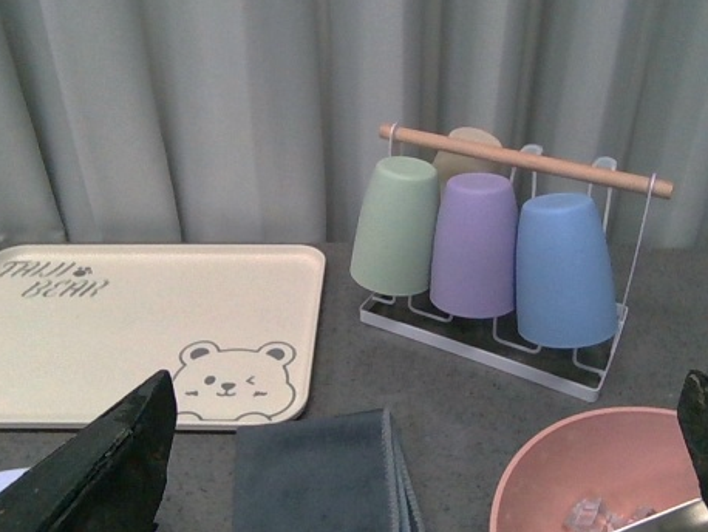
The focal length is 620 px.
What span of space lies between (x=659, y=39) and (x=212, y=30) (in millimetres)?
473

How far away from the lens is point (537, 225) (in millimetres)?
462

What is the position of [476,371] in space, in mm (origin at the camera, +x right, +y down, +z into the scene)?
(110, 94, 551)

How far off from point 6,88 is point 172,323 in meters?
0.32

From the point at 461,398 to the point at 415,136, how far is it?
0.24 meters

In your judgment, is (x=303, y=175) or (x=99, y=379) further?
(x=303, y=175)

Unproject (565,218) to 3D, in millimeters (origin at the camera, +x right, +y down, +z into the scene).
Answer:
(156, -35, 452)

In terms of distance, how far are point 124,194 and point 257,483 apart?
1.350 ft

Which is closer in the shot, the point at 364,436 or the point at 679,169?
the point at 364,436

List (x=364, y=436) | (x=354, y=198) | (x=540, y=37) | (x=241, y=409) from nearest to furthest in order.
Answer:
(x=364, y=436)
(x=241, y=409)
(x=540, y=37)
(x=354, y=198)

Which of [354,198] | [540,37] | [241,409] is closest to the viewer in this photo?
[241,409]

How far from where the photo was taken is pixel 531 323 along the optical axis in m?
0.49

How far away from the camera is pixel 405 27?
61.7 cm

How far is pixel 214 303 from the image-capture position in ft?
2.11

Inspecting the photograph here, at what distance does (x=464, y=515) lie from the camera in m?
0.43

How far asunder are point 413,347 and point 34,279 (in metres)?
0.43

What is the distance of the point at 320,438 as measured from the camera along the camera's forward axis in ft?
1.55

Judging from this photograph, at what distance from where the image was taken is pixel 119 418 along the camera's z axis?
0.09 metres

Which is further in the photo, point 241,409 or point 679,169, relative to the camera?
point 679,169

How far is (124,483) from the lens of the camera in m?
0.08

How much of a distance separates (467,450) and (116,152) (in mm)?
488

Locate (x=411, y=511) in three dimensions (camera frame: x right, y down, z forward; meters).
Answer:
(0.040, 0.169, 0.429)

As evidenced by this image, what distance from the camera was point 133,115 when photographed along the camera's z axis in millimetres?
661
